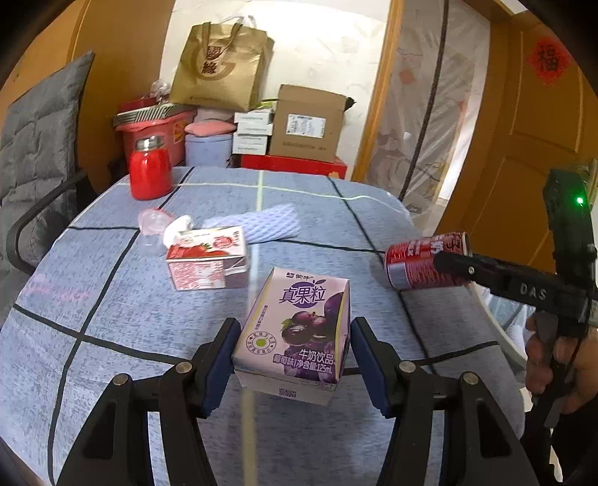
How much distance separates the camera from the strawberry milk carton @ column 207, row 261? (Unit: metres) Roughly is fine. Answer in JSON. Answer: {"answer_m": 0.18}
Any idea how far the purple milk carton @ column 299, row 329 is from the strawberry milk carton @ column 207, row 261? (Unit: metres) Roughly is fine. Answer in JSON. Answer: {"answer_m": 0.11}
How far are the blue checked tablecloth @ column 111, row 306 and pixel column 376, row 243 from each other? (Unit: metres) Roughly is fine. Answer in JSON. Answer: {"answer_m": 0.33}
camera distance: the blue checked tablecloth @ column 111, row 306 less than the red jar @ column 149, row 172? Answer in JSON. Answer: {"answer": true}
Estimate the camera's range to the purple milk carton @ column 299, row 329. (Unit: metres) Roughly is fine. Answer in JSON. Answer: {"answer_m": 0.11}
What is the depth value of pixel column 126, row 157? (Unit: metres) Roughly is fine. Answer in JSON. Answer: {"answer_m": 0.59}
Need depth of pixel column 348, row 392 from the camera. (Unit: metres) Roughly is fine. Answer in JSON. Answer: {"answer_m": 0.14}
